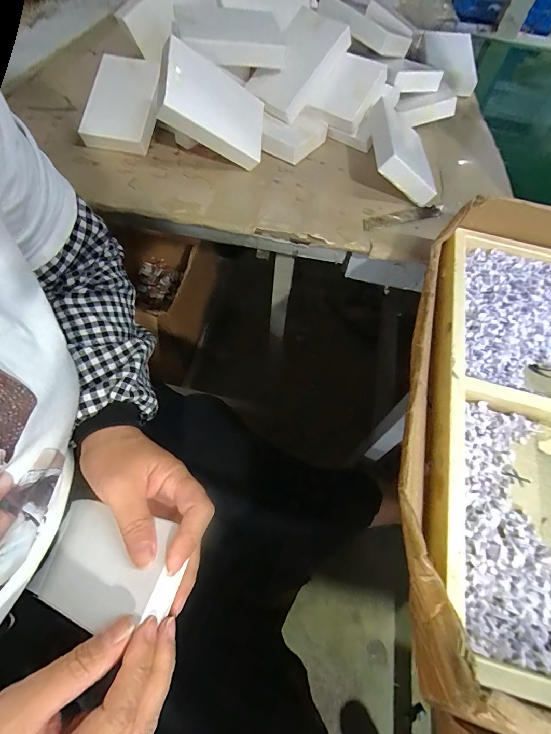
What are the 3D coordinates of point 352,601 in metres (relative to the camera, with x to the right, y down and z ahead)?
(0.179, 0.544, 0.806)

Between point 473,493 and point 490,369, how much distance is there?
0.097 m

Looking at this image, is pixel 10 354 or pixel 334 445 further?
pixel 334 445

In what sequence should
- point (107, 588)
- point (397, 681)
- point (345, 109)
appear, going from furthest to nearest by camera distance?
point (397, 681)
point (345, 109)
point (107, 588)

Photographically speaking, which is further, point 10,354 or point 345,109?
point 345,109

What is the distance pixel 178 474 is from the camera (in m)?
0.247

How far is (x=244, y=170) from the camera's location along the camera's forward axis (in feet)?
1.290

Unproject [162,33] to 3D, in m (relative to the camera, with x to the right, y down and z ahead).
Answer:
(-0.130, -0.383, 0.399)

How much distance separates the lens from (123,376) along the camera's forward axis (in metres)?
0.266

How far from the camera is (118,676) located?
0.181m

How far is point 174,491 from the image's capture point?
24.2 centimetres

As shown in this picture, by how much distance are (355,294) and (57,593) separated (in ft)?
3.754

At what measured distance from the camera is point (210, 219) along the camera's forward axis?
347mm

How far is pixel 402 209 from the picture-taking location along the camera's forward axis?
378 mm

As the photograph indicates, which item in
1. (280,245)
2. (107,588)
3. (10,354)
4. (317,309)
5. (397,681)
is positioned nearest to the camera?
(10,354)

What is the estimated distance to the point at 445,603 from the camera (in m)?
0.171

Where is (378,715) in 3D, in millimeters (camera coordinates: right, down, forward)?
(216, 733, 729)

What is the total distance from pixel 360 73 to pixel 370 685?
108.9cm

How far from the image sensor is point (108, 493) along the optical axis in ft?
0.752

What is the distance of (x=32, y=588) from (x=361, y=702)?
818 millimetres

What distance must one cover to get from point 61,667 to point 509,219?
434 mm

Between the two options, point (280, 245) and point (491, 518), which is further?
point (280, 245)

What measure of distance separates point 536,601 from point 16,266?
0.353 meters
